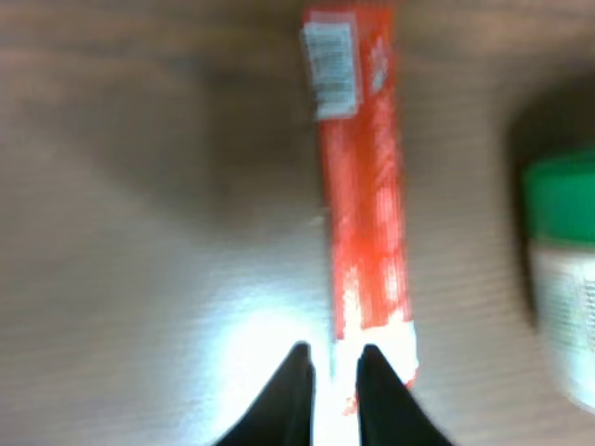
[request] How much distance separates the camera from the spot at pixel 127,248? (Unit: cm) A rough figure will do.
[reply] 15 centimeters.
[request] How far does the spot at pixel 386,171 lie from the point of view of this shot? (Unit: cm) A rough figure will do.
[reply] Close to 14 centimeters.
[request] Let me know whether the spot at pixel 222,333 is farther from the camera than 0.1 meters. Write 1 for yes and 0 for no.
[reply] 1
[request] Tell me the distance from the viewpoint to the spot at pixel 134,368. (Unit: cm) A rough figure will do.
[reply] 16 centimeters or so.
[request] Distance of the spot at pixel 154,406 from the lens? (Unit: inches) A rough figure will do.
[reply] Its depth is about 6 inches.
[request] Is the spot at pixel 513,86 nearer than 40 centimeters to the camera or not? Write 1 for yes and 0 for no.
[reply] 1
